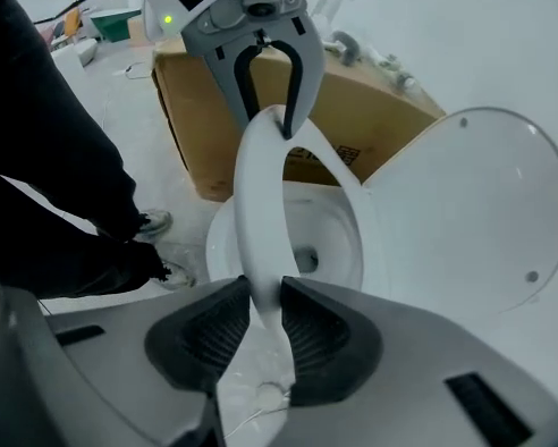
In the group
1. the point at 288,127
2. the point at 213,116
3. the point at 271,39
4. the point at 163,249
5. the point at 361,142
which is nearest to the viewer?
the point at 271,39

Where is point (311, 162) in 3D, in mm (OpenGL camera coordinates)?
(106, 193, -525)

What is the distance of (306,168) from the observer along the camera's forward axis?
0.555 m

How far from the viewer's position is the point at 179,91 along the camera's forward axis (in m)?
0.273

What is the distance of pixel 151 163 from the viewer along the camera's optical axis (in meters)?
0.817

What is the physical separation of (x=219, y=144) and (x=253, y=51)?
0.375 m

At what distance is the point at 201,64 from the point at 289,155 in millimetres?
341

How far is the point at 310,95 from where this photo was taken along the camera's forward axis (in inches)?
5.26

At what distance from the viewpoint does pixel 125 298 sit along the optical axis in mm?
641

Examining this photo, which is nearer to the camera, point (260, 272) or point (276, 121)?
point (260, 272)

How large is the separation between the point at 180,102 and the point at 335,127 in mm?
388

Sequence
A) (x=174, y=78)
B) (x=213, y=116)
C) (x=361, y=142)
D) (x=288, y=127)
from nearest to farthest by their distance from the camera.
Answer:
1. (x=288, y=127)
2. (x=174, y=78)
3. (x=213, y=116)
4. (x=361, y=142)

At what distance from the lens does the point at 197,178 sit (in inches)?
24.55

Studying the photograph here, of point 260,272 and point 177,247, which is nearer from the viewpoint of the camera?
point 260,272

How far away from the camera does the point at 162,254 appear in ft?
2.462

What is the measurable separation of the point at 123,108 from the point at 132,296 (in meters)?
1.403

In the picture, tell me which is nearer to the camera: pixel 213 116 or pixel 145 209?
pixel 213 116

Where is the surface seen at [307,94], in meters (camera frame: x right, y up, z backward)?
(0.029, 0.119, -0.133)

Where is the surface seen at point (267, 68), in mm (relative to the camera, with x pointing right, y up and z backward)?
(-18, 287, -243)

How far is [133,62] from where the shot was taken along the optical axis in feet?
3.240

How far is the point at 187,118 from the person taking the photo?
34.9 cm

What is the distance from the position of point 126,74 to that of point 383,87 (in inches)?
88.05

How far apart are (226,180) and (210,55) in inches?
21.83
